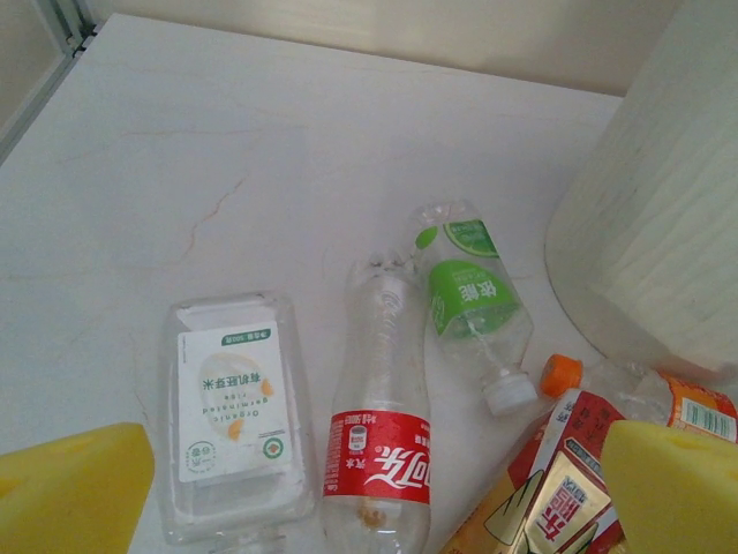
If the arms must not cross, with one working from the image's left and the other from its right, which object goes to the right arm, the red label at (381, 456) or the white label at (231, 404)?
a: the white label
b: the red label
b: the red label

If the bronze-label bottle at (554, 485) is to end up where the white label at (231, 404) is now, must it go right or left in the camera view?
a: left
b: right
a: left

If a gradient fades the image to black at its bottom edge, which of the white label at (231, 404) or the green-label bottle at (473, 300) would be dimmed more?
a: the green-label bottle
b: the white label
b: the white label

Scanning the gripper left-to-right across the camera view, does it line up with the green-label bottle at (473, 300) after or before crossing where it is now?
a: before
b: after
b: after

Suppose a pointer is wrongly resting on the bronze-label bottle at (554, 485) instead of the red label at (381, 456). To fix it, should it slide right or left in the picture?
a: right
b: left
b: left

